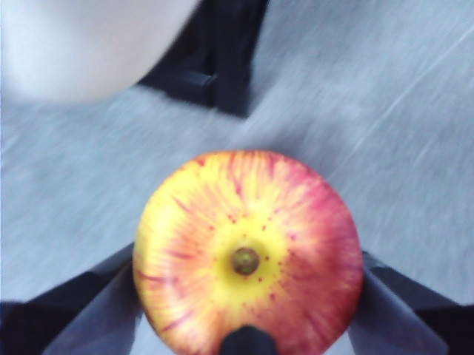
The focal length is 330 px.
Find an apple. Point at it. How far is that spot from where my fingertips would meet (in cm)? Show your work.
Where the fingertips would meet: at (242, 240), depth ≈ 13.4 cm
Apple: at (247, 242), depth ≈ 8.7 cm
Forward = object depth − fingertip depth = 8.7 − 13.4 = -4.7 cm
Right of the fingertips ≈ 0.1 cm
Down from the fingertips ≈ -0.9 cm
Total distance = √(forward² + right² + down²) = √((-4.7)² + 0.1² + (-0.9)²) = 4.8 cm
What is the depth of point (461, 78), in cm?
18.8
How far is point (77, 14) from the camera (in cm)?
8.4
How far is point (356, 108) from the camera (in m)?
0.185
